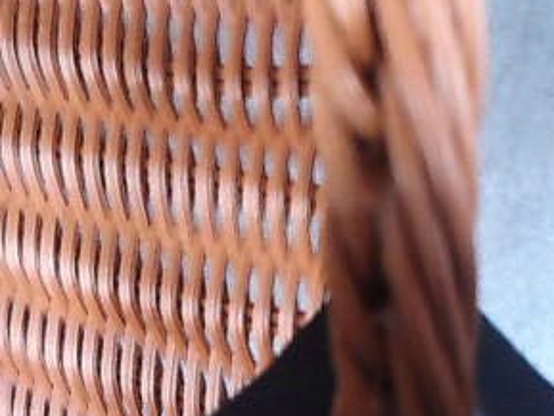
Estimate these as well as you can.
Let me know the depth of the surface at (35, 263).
8 inches.

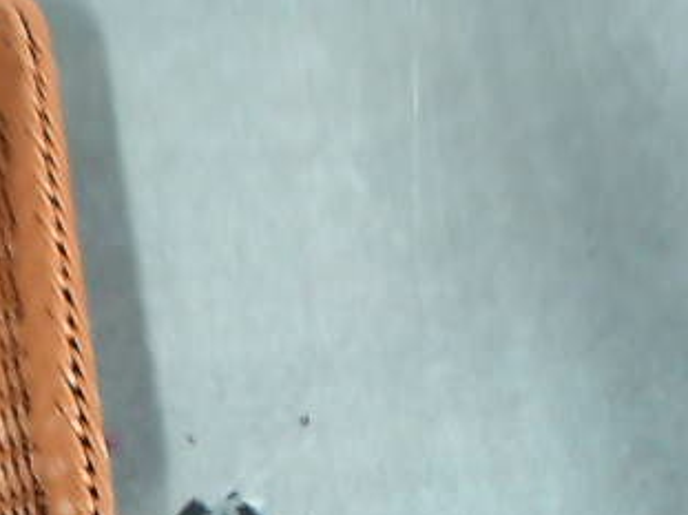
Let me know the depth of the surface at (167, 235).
19 inches.

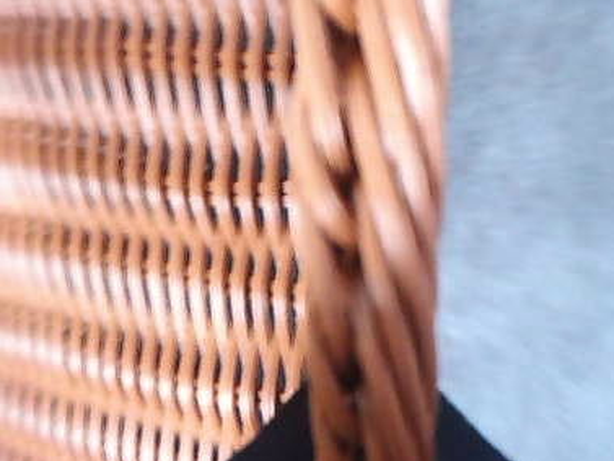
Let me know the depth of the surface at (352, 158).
3 inches.

